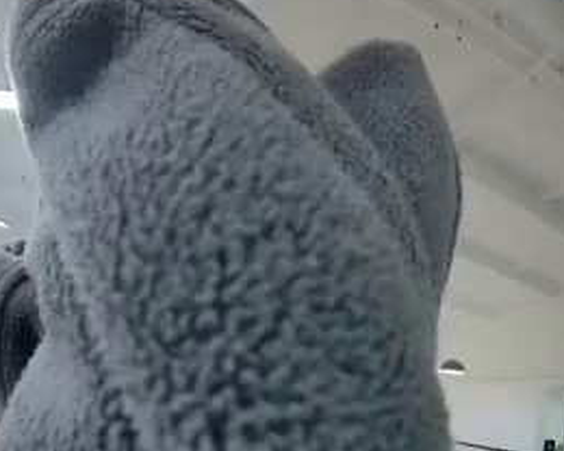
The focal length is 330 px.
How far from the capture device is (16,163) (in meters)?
3.889

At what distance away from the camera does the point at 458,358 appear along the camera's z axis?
630.2 cm

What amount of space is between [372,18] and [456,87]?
0.854 meters

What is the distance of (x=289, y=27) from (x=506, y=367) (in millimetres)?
6940

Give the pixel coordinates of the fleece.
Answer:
(231, 408)

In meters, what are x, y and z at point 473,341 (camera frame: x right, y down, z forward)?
(4.150, 2.247, 6.277)

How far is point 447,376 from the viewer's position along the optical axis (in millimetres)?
6259

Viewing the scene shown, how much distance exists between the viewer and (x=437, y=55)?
227.0 centimetres

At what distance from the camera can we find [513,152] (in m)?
2.863

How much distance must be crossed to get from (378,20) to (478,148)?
151.9cm

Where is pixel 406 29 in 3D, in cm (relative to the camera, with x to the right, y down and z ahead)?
(85.9, -135.5, 215.4)

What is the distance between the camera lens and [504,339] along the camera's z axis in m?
5.915

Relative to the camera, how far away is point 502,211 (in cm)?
371.7

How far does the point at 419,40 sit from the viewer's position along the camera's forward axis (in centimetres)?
219.8
